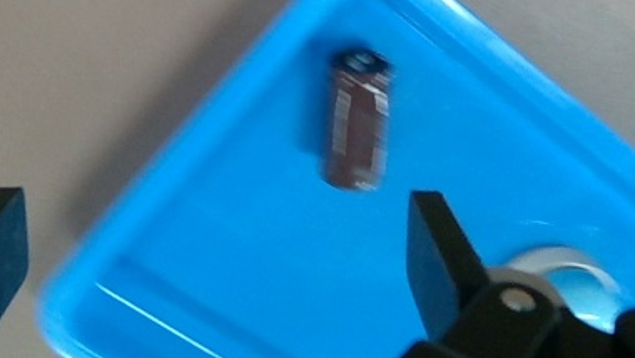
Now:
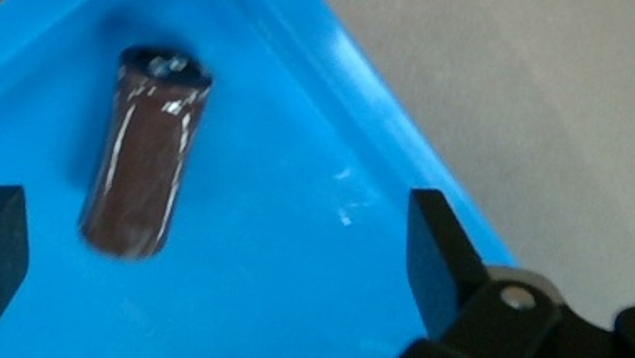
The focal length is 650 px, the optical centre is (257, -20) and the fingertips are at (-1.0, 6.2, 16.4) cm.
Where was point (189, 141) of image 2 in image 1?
[388, 107]
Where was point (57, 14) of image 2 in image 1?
[283, 48]
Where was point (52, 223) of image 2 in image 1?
[300, 173]
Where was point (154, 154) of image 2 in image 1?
[362, 119]
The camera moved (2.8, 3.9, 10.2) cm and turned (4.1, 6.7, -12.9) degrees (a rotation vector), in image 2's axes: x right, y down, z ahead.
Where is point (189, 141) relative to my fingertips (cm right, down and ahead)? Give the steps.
Match in image 1: (388, 107)
Lens distortion: small
With the camera's turn undone = (388, 107) rotated by (-4.1, -6.7, 12.9) degrees = (276, 171)
Shift in x = 276 - 189 = 87 px
Pixels from centre = 276 - 257 = 19 px
Depth = (focal length × move right - pixels from centre × move ahead) / shift = (650 × 2.8 - 19 × 10.2) / 87 = (1820 - 193.8) / 87 = 1626.2 / 87 = 18.7 cm
Right of the camera = (x - centre x) × depth / focal length = (189 - 257) × 18.7 / 650 = -2.0 cm
Down from the camera = (y - centre y) × depth / focal length = (141 - (-20)) × 18.7 / 650 = 4.6 cm
Offset = (right, down, depth) - fingertips = (-2.0, 4.6, 18.7) - (-1.0, 6.2, 16.4) = (-1.0, -1.6, 2.3) cm
If I closed now, would that point be between the fingertips? no
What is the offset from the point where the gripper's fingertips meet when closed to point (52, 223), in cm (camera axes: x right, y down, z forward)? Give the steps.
Match in image 1: (300, 173)
Lens distortion: small
With the camera's turn undone = (300, 173) rotated by (-4.1, -6.7, 12.9) degrees = (174, 221)
Shift in x = 174 - 52 = 122 px
Pixels from centre = 174 - 257 = -83 px
Depth = (focal length × move right - pixels from centre × move ahead) / shift = (650 × 2.8 - (-83) × 10.2) / 122 = (1820 - (-846.6)) / 122 = 2666.6 / 122 = 21.9 cm
Right of the camera = (x - centre x) × depth / focal length = (52 - 257) × 21.9 / 650 = -6.9 cm
Down from the camera = (y - centre y) × depth / focal length = (223 - (-20)) × 21.9 / 650 = 8.2 cm
Offset = (right, down, depth) - fingertips = (-6.9, 8.2, 21.9) - (-1.0, 6.2, 16.4) = (-5.9, 2.0, 5.5) cm
If I closed now, would that point be between the fingertips? no
